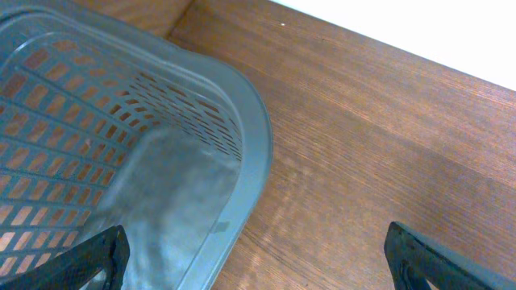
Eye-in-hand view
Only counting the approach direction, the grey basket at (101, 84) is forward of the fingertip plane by 10.8 inches.
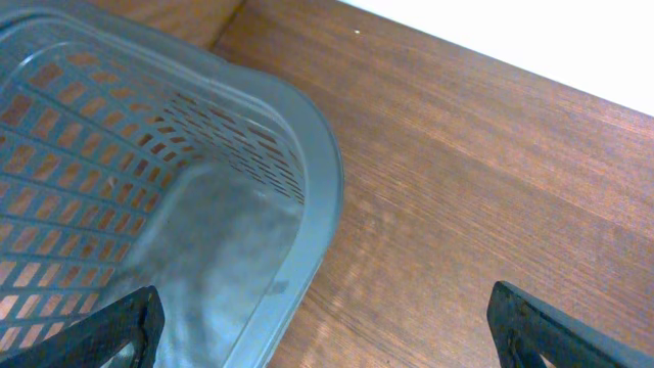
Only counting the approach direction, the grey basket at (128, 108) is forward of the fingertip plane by 10.2 inches.
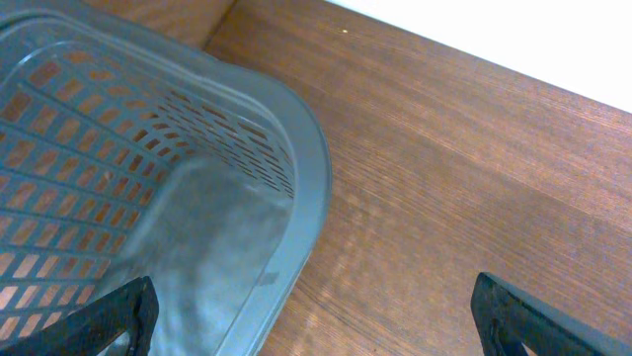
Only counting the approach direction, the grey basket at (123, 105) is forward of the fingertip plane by 10.2 inches.
